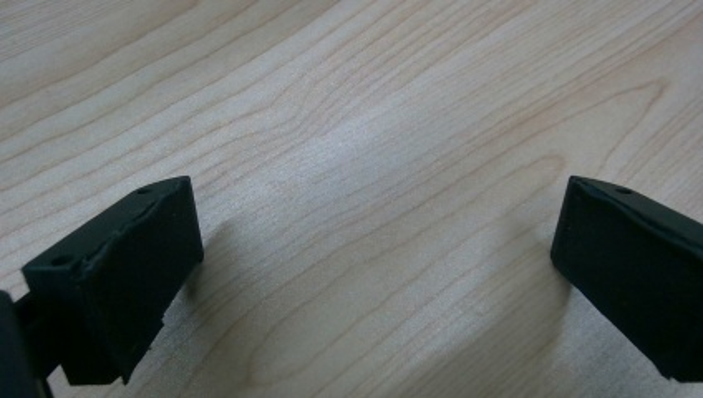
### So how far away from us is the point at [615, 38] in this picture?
12.8 cm

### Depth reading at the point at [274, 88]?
11.7 cm

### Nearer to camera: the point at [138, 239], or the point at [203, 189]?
the point at [138, 239]

